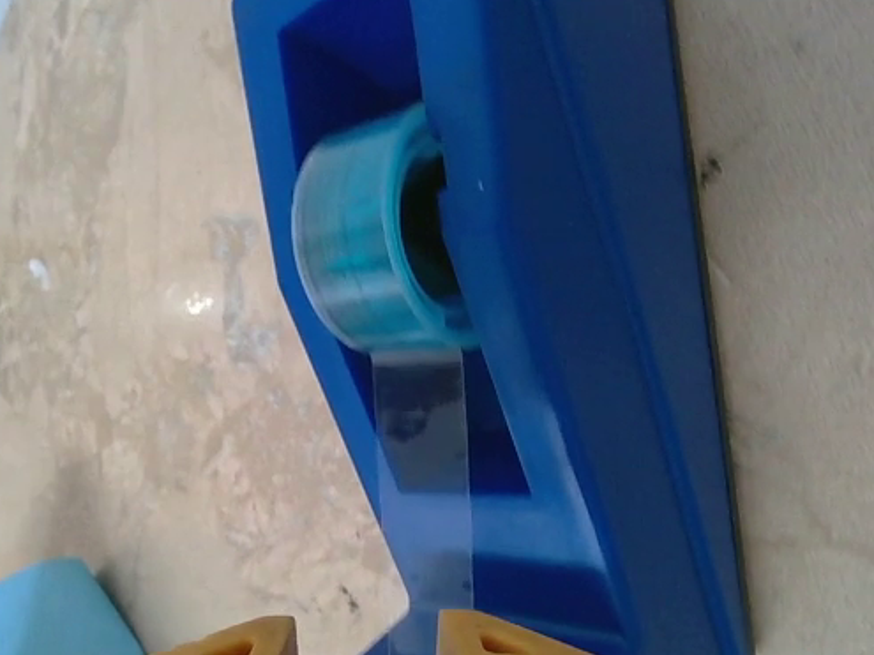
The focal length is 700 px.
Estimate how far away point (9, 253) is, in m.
0.406
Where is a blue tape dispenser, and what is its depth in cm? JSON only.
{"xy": [472, 149], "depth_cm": 9.8}
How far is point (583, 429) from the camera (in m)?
0.106
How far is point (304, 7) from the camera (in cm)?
11.7
